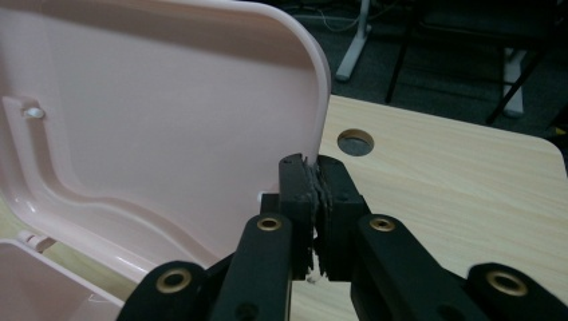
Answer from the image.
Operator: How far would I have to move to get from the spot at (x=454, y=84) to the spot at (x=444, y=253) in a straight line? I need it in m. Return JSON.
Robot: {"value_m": 1.323}
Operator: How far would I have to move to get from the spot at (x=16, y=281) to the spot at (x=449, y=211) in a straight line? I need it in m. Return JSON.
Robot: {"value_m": 0.399}
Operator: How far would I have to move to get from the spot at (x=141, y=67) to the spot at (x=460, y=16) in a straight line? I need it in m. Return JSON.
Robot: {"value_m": 1.120}
